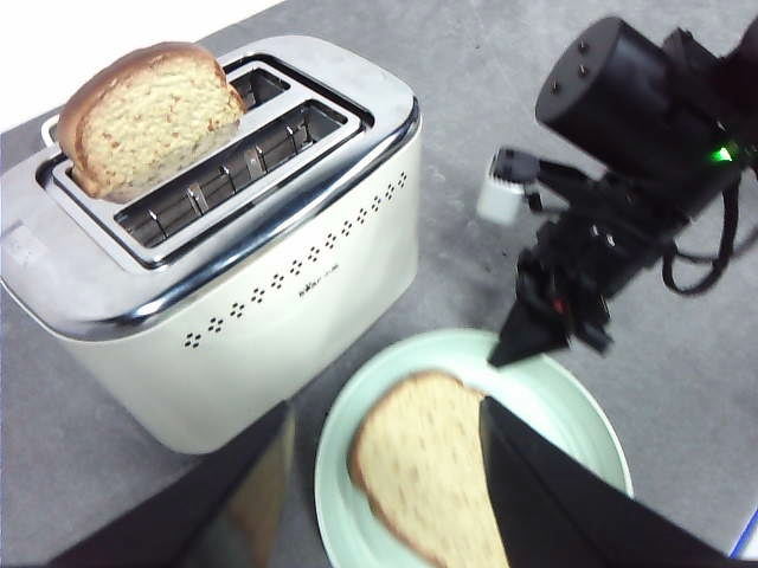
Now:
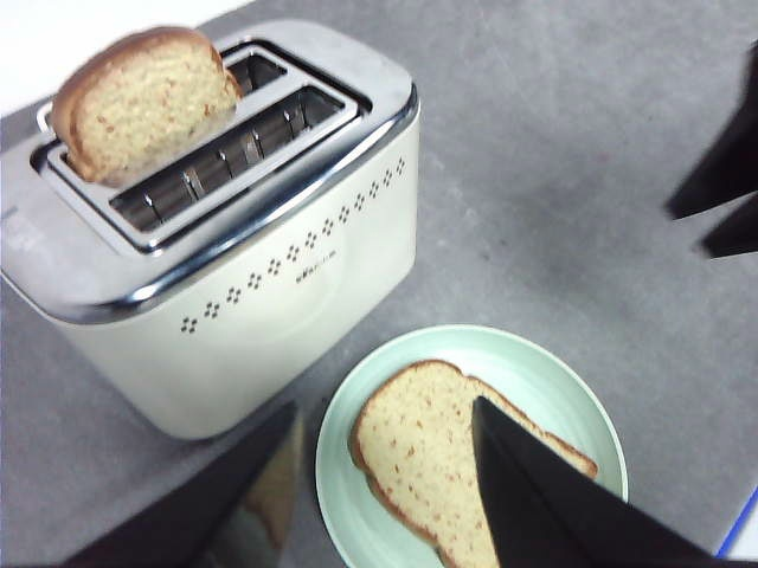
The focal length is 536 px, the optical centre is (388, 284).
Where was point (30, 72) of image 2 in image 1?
[33, 86]
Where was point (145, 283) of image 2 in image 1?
[149, 298]
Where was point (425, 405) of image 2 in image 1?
[426, 420]
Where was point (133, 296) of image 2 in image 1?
[137, 312]
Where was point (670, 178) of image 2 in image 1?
hidden
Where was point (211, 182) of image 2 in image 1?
[215, 197]
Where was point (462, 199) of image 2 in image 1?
[463, 211]
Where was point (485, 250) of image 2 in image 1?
[486, 262]
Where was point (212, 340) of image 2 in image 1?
[215, 354]
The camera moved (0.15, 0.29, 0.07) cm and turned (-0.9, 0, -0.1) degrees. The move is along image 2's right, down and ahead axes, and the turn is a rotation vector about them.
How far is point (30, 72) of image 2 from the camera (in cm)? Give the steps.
Same point in image 1: (33, 86)
Lens distortion: small
Without the rotation = (33, 86) rotated by (0.9, 0, 0.1) degrees = (31, 76)
Disparity in y = 76 − 72 = 4 px, too small to triangulate
Depth by eye ≈ 62.3 cm
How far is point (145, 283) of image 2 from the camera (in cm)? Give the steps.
Same point in image 1: (149, 298)
Lens distortion: small
Without the rotation = (149, 298) rotated by (0.9, 0, 0.1) degrees = (149, 289)
Disparity in y = 289 − 283 = 6 px, too small to triangulate
Depth by eye ≈ 24.9 cm
